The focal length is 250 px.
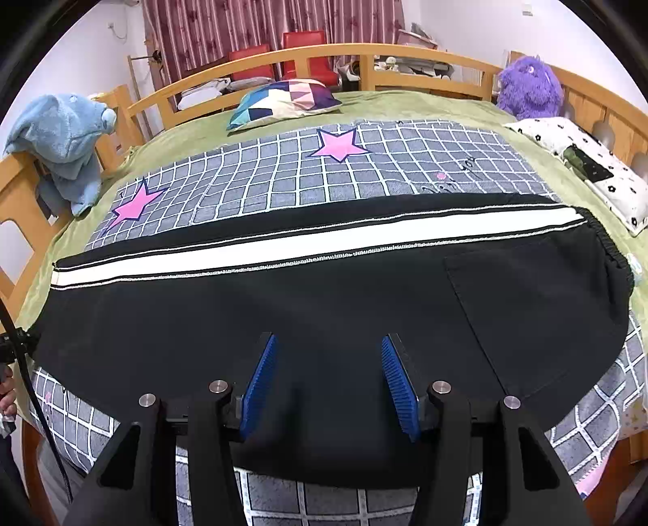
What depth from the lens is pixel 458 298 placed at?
0.197 meters

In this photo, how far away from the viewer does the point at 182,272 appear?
244 millimetres

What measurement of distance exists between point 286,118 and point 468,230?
65.5cm

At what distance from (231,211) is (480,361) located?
35.6 cm

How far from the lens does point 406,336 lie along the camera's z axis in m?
0.183

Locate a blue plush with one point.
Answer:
(65, 141)

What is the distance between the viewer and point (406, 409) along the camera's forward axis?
7.5 cm

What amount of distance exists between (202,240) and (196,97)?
1922 mm

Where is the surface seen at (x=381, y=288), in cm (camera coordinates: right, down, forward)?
(4.6, 1.2, 21.6)

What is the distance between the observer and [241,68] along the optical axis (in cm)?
72.4

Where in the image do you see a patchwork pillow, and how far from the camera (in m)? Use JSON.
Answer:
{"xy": [283, 101], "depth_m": 0.632}

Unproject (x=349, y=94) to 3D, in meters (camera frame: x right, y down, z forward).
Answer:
(0.086, -0.743, 0.823)

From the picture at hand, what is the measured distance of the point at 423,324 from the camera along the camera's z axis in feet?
0.617

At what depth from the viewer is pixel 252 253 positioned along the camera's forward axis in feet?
0.822

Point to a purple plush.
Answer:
(529, 87)

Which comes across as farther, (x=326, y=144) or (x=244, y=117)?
(x=244, y=117)

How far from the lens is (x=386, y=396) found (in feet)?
0.506

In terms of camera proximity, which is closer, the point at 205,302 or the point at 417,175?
the point at 205,302

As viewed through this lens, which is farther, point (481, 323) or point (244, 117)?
point (244, 117)

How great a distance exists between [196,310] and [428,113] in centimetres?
85.9
